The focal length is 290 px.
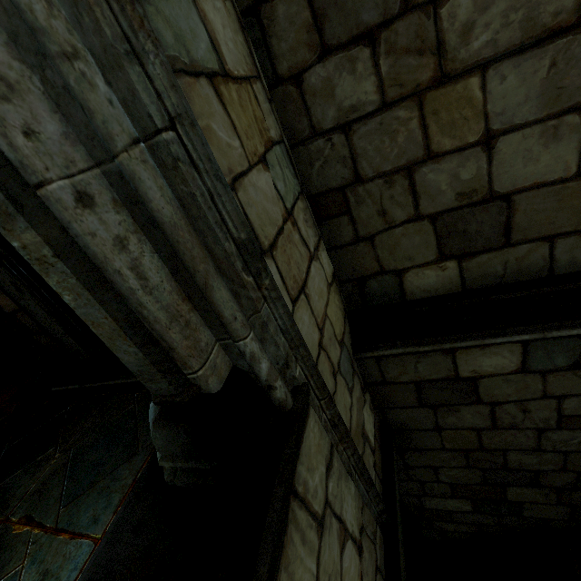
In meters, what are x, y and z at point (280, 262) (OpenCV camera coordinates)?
(-0.05, -0.14, 1.46)

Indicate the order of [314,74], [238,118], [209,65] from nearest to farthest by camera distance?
[209,65]
[238,118]
[314,74]

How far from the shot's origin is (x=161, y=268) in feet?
3.16

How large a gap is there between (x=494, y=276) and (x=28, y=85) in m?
2.63

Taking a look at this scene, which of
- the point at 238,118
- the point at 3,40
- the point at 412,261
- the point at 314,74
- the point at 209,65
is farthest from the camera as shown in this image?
the point at 412,261

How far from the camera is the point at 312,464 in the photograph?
1344 mm

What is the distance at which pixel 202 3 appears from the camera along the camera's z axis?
1.26 meters

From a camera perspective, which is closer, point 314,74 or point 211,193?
point 211,193

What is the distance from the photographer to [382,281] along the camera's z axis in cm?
240

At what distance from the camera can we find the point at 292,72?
1.73 metres

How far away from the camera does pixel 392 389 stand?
2.61 meters

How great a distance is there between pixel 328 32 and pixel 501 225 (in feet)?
5.26

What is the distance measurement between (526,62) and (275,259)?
1648 mm

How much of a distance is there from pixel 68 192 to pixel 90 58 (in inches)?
12.6

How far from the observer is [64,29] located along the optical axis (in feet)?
2.12

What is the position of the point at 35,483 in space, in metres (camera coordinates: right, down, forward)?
(-2.35, 1.78, 2.68)

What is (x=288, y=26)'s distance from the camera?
63.7 inches

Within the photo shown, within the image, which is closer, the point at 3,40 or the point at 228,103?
the point at 3,40

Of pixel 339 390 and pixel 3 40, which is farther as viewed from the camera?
pixel 339 390

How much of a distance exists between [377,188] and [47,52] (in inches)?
69.6

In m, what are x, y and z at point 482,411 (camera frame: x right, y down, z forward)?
(1.67, 1.06, 2.53)

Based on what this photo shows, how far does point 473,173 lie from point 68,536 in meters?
3.73

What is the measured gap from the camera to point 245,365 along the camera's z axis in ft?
3.93
